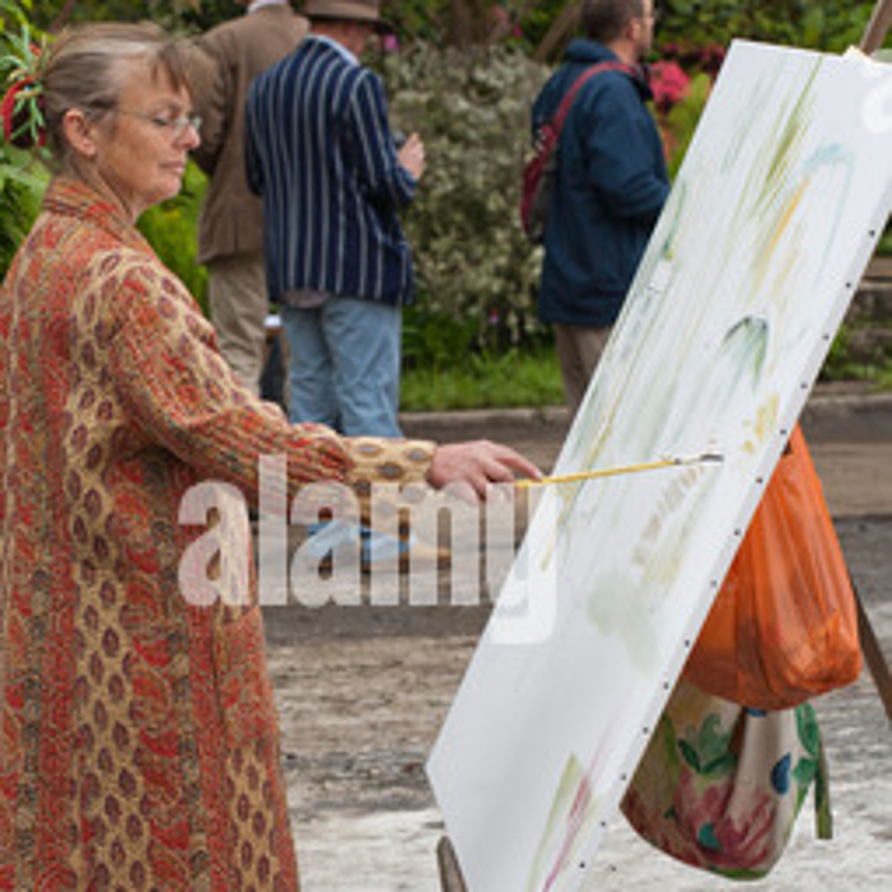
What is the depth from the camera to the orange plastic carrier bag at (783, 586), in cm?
360.0
